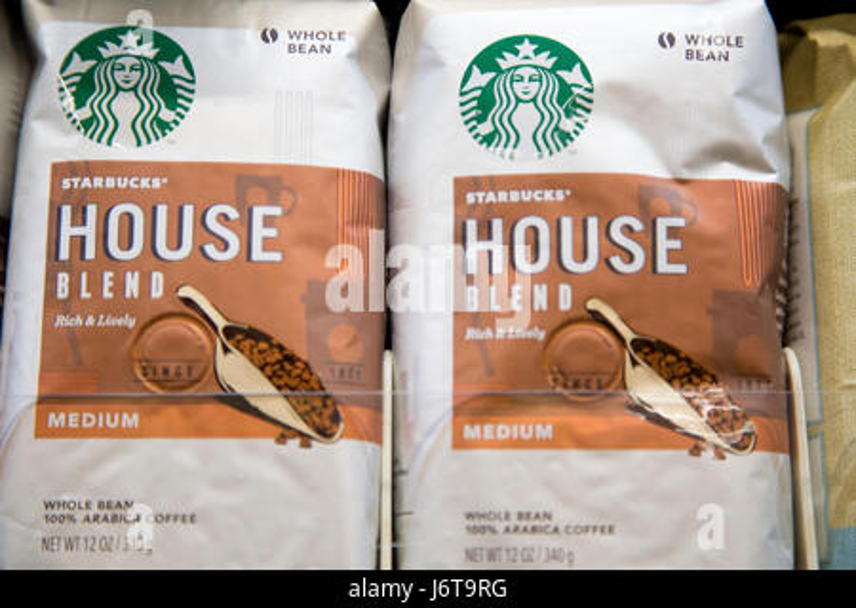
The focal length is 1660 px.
**Question:** How broad is the green starbucks siren logo located at (126, 86)?
**Answer:** 0.033 m.

